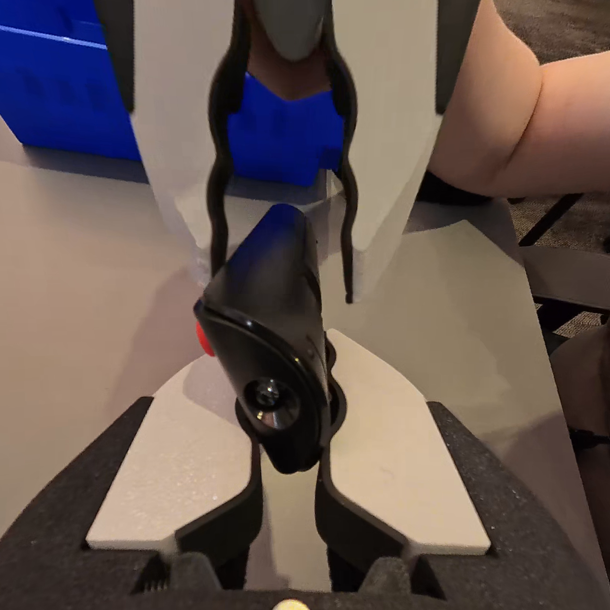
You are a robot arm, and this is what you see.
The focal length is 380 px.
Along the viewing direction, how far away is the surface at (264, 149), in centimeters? roughly 35.5 cm
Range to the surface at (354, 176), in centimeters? roughly 11.4 cm
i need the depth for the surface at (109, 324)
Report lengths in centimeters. roughly 28.7 cm
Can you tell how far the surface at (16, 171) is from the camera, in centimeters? roughly 34.4 cm
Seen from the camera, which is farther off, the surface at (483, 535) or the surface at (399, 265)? the surface at (399, 265)
